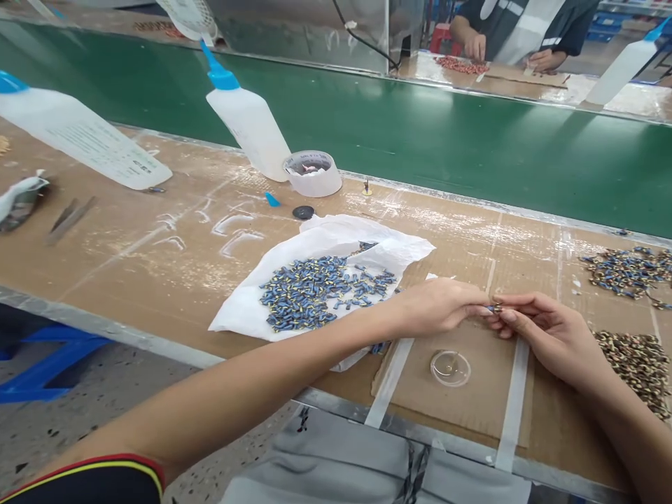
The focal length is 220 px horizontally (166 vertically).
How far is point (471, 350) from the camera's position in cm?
22.4

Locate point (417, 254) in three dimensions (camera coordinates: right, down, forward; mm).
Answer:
(107, 4, 278)

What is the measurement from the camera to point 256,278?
32.5cm

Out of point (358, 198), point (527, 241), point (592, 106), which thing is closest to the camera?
point (527, 241)

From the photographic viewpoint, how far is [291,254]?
0.33 m

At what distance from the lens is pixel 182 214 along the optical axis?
439mm

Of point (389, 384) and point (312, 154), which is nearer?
point (389, 384)

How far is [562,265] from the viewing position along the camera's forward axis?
0.815 feet

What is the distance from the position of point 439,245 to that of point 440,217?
0.234 feet

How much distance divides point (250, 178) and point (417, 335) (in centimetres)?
45.2

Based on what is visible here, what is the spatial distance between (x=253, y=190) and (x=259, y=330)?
31.4 centimetres

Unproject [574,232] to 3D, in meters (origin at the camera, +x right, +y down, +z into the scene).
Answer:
(0.391, -0.045, 0.273)

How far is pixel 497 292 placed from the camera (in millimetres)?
251

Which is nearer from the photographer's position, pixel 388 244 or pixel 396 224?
pixel 388 244

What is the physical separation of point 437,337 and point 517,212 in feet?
1.02

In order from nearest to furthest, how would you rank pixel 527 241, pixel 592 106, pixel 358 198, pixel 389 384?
pixel 389 384
pixel 527 241
pixel 358 198
pixel 592 106

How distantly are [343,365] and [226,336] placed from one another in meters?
0.15

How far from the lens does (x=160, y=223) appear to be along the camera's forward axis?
434mm

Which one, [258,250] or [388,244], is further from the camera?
[258,250]

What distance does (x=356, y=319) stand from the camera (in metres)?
0.22

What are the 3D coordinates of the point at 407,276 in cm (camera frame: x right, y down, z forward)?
(9.8, 4.6, 29.4)

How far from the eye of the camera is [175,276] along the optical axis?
36.9 cm

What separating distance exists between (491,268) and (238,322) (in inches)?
13.09
